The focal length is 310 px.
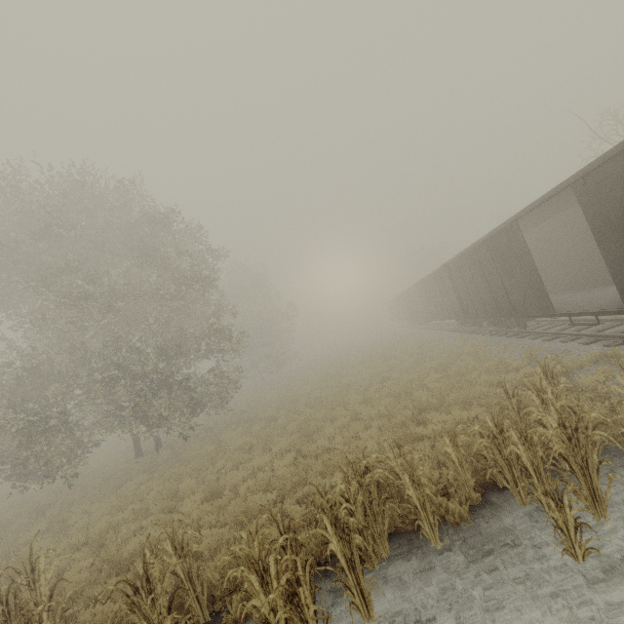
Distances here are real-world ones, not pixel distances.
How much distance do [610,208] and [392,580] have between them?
8.88m

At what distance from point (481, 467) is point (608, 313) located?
5540 mm

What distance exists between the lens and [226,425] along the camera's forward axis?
62.6ft

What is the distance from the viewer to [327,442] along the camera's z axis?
33.6 ft

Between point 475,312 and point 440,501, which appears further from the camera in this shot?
point 475,312

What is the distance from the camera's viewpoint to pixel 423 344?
24203 millimetres

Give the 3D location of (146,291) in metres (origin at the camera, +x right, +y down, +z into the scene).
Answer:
(-8.62, -1.09, 16.28)

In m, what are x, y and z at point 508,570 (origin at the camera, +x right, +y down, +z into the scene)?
(2.74, 3.61, 4.36)

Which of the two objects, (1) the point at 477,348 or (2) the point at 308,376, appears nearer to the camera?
(1) the point at 477,348

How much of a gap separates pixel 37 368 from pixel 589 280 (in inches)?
1007

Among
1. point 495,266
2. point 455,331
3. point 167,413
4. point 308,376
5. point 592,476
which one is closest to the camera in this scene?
point 592,476

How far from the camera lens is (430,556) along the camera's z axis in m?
5.00

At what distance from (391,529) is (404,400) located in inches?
245

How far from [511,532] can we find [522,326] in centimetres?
1213

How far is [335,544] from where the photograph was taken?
164 inches

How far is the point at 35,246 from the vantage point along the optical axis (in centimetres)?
1594

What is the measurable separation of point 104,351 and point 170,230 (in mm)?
7926

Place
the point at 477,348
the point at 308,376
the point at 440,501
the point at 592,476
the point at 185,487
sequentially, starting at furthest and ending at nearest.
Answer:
the point at 308,376
the point at 477,348
the point at 185,487
the point at 440,501
the point at 592,476

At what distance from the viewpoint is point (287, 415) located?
1570 cm

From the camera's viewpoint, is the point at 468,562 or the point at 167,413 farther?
the point at 167,413

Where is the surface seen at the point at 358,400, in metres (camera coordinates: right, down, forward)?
(2.15, 4.10, 14.49)

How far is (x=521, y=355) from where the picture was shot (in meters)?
12.2
